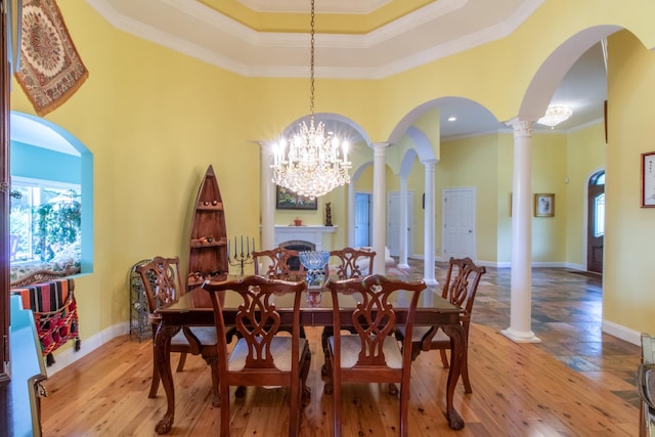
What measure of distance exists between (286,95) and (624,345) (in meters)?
4.79

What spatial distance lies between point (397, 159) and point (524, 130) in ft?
15.1

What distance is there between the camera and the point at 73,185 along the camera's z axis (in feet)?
18.5

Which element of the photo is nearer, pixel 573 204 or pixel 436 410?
pixel 436 410

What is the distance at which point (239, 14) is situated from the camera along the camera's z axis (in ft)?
12.0

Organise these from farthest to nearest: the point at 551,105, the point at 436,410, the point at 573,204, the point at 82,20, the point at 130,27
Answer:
the point at 573,204 → the point at 551,105 → the point at 130,27 → the point at 82,20 → the point at 436,410

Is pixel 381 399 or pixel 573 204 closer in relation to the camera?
pixel 381 399

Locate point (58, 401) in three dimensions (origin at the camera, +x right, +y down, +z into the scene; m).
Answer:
(-1.87, 1.28, 2.25)

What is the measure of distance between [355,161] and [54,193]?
247 inches

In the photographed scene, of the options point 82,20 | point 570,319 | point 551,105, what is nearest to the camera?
point 82,20

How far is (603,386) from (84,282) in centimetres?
443

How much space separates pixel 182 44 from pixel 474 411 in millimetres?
4571

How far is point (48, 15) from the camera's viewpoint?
246 centimetres

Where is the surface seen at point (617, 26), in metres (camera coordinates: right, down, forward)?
(2.05, -1.36, 2.29)

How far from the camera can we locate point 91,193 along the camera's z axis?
9.96ft

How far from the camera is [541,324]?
3.95 m

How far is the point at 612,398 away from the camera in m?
2.34

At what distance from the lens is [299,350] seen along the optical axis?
1.96 metres

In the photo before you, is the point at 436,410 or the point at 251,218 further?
the point at 251,218

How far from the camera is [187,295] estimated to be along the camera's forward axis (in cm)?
235

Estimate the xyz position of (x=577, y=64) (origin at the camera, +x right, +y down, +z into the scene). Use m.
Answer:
(3.47, -2.13, 4.49)

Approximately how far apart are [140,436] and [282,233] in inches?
240

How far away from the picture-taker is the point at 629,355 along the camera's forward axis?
3053 mm
